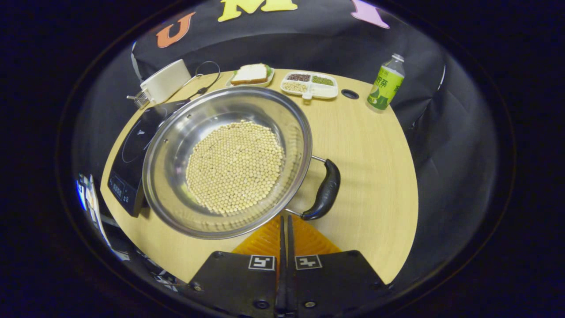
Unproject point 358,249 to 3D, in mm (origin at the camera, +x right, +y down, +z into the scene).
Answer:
(115, 151, 157)

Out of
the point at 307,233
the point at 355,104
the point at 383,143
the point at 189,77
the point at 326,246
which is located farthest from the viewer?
the point at 189,77

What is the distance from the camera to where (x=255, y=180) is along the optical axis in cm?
21.1

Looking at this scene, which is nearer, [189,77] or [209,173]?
[209,173]

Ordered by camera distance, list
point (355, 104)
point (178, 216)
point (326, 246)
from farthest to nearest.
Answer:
point (355, 104)
point (178, 216)
point (326, 246)

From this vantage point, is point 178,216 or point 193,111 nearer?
point 178,216

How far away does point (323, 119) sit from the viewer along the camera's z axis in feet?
0.957

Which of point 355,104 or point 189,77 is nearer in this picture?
point 355,104

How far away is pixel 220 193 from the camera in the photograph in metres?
0.202

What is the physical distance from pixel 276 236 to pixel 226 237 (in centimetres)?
4.9

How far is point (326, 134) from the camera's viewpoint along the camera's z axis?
269 mm

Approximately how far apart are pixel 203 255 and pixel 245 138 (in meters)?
0.248

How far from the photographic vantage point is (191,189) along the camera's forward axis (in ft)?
0.669

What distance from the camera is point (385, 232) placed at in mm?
164

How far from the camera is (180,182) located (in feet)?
0.671

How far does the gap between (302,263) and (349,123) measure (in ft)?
1.015

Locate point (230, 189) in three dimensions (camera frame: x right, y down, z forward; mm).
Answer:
(-82, 46, 206)

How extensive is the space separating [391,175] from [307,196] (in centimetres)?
17.3

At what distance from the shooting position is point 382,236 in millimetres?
161

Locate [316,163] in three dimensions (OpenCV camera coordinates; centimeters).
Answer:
(5.5, 0.1, 23.8)

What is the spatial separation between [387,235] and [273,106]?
1.021ft

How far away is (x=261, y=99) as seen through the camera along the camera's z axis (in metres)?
0.216

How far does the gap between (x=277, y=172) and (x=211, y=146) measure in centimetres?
14.0
